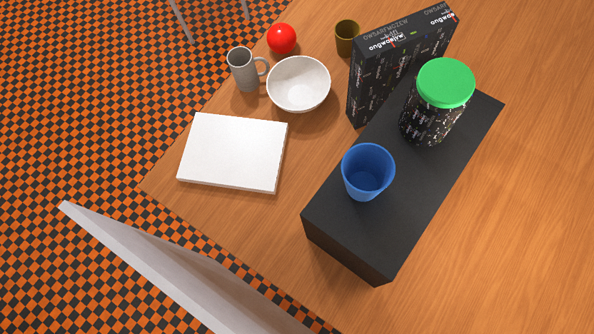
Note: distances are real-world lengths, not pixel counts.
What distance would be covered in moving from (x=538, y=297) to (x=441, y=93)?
550 mm

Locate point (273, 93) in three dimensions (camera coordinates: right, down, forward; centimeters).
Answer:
(-6.3, -19.6, 95.7)

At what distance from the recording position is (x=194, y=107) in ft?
6.88

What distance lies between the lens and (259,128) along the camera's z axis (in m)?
0.93

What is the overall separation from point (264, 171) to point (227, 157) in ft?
0.34

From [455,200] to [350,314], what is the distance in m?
0.36

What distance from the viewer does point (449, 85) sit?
1.719 feet

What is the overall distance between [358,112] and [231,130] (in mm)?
327

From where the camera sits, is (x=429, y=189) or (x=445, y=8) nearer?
(x=429, y=189)

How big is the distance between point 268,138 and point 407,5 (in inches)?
23.31

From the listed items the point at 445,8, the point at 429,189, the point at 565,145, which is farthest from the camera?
the point at 565,145

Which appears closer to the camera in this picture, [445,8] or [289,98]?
[445,8]

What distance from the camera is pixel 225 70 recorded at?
2.17 meters

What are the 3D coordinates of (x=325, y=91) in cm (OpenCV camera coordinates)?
(7.5, -19.7, 94.4)

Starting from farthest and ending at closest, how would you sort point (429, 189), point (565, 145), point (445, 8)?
point (565, 145) > point (445, 8) > point (429, 189)

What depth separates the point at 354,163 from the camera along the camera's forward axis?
0.61 metres

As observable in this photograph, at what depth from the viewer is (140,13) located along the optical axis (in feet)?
7.82

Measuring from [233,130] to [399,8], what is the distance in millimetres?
613

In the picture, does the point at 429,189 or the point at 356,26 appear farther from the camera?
the point at 356,26

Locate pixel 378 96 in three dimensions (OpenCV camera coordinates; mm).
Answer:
(186, -161, 824)

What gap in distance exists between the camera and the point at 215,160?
2.987ft

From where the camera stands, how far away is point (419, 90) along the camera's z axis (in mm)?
534

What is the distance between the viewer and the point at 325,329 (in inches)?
64.29
